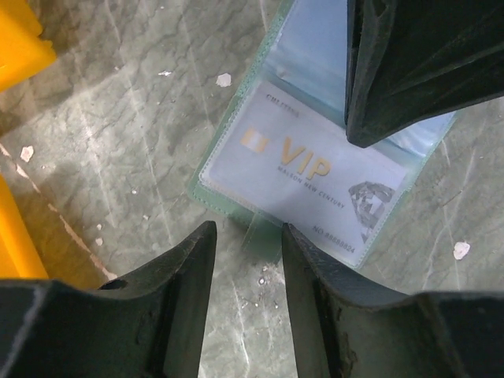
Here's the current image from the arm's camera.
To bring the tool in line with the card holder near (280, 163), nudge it right.
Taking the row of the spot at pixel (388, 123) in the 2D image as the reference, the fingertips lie below it.
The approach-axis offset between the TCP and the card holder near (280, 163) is 26 millimeters.
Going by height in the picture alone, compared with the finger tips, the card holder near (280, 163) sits higher.
